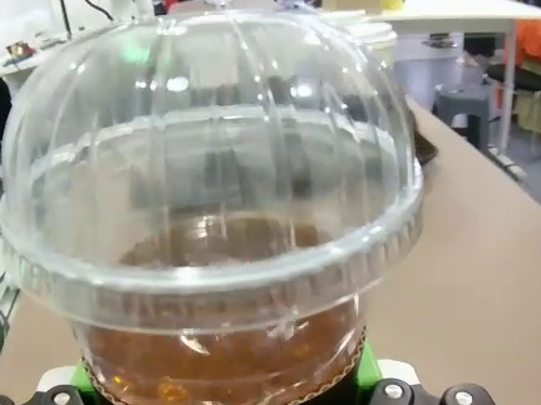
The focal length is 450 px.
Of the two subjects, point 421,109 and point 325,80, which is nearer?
point 325,80

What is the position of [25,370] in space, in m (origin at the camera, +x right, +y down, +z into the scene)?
(-0.214, 0.150, 0.342)

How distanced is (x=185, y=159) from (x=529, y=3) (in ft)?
16.82

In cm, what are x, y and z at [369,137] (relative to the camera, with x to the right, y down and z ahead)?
(2.0, -1.3, 8.7)

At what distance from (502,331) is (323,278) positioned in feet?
1.08

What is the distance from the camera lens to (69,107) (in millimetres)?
78

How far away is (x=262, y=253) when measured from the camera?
80 mm

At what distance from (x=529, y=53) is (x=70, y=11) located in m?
2.74

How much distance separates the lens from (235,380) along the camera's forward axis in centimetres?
8.6

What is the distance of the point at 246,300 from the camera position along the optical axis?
0.07 meters

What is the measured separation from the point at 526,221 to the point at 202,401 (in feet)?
1.56

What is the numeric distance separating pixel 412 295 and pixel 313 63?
34.3cm

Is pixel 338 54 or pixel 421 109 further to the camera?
pixel 421 109

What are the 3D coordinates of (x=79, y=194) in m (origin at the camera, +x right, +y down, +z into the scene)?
(-0.035, -0.001, 0.078)

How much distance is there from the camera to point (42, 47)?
2.11 metres

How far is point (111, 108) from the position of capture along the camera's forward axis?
7.8 cm

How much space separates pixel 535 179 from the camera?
2.15 meters

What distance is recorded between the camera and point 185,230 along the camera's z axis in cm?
7.9

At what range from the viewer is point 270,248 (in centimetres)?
8.1

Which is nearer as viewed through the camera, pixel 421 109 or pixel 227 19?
pixel 227 19

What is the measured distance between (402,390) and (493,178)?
20.26 inches
